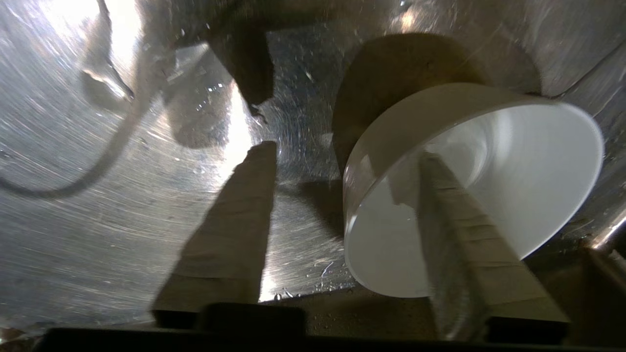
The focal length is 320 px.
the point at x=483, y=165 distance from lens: 18.1 cm.
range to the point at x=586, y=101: 17.3 cm.
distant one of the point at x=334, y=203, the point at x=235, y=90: The point at x=334, y=203.
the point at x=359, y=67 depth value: 13.8 cm.
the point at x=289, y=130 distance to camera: 14.8 cm.
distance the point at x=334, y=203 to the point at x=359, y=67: 7.5 cm.
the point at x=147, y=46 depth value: 11.8 cm.
